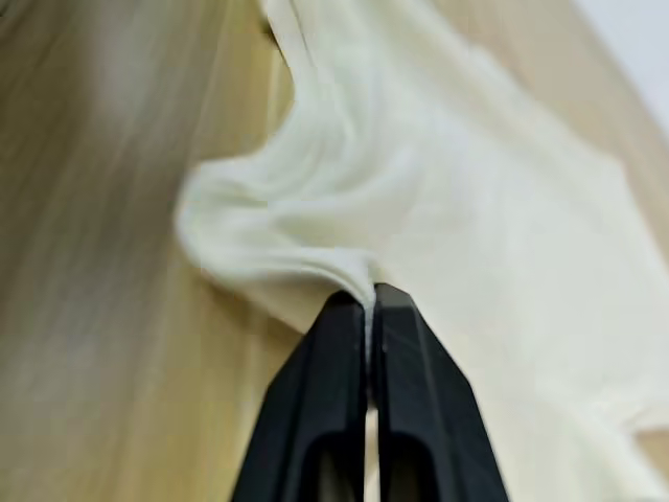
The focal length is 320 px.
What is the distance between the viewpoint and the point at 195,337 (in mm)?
119

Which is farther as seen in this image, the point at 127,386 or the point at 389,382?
the point at 127,386

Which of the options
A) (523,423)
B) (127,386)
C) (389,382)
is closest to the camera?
(389,382)

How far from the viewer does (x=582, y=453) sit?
17.9 cm

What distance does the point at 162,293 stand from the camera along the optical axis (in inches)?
4.63

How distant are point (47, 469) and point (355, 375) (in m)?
0.10

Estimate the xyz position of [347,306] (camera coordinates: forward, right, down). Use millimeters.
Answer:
(76, 2, 9)

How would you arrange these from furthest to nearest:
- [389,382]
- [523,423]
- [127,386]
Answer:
[523,423], [127,386], [389,382]

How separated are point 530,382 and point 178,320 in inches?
7.54

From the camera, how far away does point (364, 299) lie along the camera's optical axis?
0.260ft

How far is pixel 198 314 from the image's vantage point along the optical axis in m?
0.12

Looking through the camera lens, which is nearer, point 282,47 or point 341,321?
point 341,321

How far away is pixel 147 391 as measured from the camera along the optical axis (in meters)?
0.11

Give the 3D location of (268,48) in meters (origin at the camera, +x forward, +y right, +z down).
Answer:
(0.192, -0.043, -0.133)

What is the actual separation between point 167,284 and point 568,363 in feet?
0.78

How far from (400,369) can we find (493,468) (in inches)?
0.83

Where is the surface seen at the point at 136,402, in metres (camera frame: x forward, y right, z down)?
(0.107, -0.068, 0.045)

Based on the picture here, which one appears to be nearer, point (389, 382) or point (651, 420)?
point (389, 382)

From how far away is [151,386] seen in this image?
11.0cm

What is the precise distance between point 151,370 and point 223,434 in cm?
3.4

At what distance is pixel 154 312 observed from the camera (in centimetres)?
11.5

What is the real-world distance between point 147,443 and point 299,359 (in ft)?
0.26

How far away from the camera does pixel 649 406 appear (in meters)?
0.21
